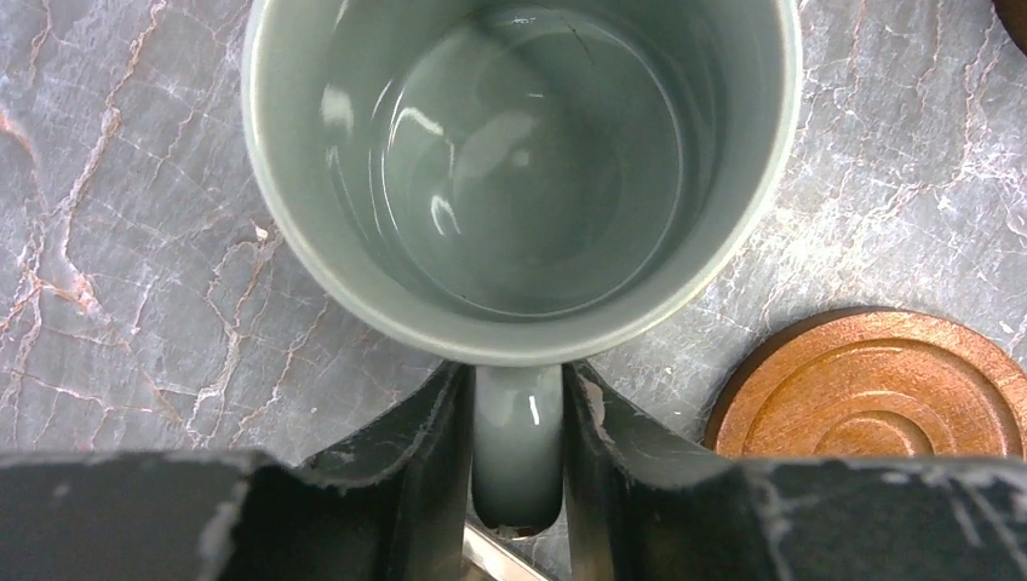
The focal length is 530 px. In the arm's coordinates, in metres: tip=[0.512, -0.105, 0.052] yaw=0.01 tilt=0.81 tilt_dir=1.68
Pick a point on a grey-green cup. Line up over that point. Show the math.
Grey-green cup: at (521, 157)
Spot straight below the gripper: (514, 357)
Error right in the picture: about 0.002 m
Error up in the picture: about 0.058 m
Picture right, in the arm's axes = (cos(yaw), sin(yaw)) = (cos(0.01), sin(0.01)) = (1.000, 0.010)
Picture up, in the arm's axes = (-sin(yaw), cos(yaw)) = (-0.010, 1.000)
Move = error right * picture right + error up * picture up = 0.002 * (1.000, 0.010) + 0.058 * (-0.010, 1.000) = (0.001, 0.058) m
Target = tip + move = (0.512, -0.105) + (0.001, 0.058) = (0.513, -0.047) m
Length of the move = sqrt(0.001^2 + 0.058^2) = 0.058 m
Lined up before the move (within 0.02 m)? 0.058 >= 0.02, so no
